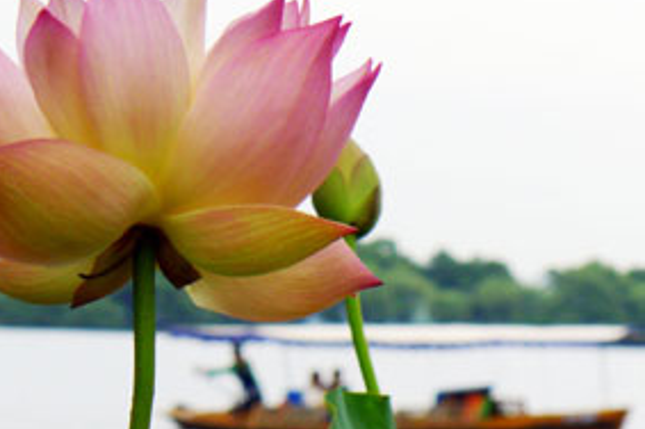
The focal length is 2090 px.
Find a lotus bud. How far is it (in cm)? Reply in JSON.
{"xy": [352, 190], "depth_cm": 127.5}
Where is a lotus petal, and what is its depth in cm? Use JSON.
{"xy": [133, 67], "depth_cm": 96.9}
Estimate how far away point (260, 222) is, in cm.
95.8
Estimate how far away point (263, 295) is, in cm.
103.1
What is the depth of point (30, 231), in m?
0.961
